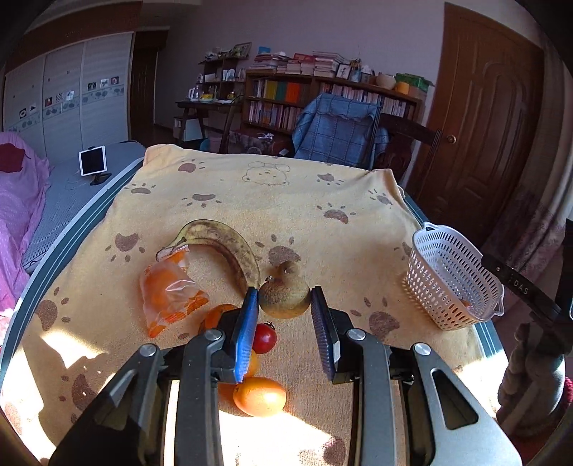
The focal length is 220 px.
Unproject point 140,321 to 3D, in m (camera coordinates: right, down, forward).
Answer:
(-0.154, 0.091, 0.187)

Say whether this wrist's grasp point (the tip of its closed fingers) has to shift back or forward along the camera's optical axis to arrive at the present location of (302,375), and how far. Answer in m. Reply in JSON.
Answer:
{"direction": "forward", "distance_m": 0.050}

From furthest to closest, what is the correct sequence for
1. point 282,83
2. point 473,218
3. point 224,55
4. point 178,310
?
1. point 224,55
2. point 282,83
3. point 473,218
4. point 178,310

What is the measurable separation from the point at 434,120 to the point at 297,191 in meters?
1.422

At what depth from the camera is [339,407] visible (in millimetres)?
155

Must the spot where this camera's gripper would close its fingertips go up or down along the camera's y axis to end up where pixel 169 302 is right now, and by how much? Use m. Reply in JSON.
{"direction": "down", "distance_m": 0.026}

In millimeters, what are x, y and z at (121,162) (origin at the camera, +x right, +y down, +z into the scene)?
(-1276, -579, 1309)

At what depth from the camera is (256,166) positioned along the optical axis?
0.493 meters

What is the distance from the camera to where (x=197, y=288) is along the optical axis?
0.194m

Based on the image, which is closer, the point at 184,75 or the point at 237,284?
the point at 237,284

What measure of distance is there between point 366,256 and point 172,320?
27.8cm

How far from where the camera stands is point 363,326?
0.231 metres

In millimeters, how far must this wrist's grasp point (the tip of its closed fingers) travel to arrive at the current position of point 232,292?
131

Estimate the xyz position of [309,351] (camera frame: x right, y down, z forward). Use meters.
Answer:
(0.026, 0.117, 0.202)

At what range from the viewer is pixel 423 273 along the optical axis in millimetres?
231

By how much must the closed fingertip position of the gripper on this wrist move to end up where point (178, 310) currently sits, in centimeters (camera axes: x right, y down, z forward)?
(-9.9, 3.5, 5.1)

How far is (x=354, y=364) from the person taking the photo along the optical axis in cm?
6.7

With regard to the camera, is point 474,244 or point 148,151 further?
point 474,244

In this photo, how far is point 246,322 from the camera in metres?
0.088

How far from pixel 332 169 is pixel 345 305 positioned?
39.4cm

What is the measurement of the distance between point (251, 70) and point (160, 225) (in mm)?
2081

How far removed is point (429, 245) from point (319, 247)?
0.609 ft

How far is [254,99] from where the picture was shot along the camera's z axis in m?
1.850

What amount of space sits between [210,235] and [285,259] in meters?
0.106

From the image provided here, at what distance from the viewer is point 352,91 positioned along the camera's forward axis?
128.6 centimetres

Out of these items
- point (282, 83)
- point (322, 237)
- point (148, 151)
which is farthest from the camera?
point (282, 83)

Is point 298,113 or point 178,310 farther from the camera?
point 298,113
